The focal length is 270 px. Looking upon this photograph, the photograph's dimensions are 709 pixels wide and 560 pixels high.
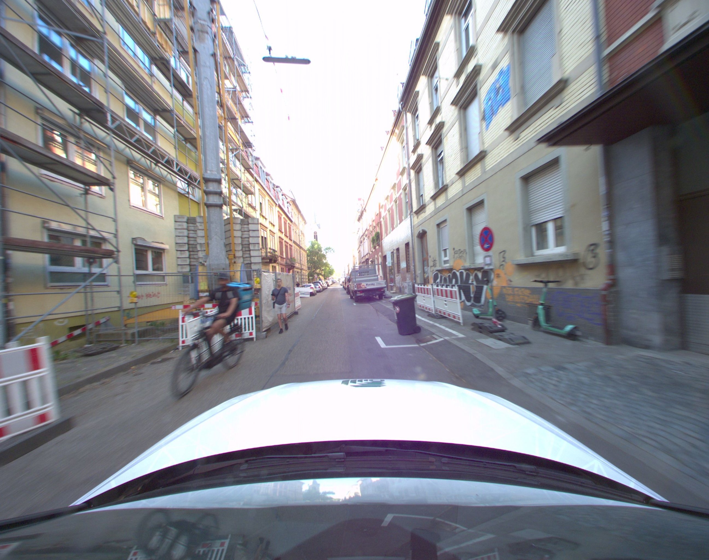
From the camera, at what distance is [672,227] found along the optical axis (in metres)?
4.08

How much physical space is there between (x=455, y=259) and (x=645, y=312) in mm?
6851

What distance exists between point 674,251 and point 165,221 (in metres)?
15.0

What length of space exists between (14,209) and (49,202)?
0.83m

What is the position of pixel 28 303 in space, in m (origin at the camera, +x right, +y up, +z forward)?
(-7.62, -0.57, 6.11)

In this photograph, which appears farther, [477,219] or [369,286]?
[369,286]

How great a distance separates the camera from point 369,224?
38.2m

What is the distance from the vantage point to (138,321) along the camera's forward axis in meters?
8.26

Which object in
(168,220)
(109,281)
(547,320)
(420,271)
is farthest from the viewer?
(420,271)

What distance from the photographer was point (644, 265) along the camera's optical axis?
13.7 feet

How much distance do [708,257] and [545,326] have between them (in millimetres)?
2512

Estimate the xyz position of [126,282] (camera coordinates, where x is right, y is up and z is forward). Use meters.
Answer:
(-7.89, -0.15, 9.00)

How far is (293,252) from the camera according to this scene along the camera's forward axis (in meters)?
43.2

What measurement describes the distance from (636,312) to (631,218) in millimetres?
1524

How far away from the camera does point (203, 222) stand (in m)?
10.4

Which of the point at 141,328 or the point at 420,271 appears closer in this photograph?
the point at 141,328

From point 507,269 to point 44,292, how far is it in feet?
36.3

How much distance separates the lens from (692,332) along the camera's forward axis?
3.94 m

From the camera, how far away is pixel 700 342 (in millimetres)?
3819

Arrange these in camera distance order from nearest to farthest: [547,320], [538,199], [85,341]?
[547,320], [538,199], [85,341]

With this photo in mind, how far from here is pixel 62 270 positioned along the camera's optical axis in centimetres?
691

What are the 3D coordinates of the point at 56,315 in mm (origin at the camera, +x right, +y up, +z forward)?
(-7636, -934, 6690)

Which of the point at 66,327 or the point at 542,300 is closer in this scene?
the point at 542,300
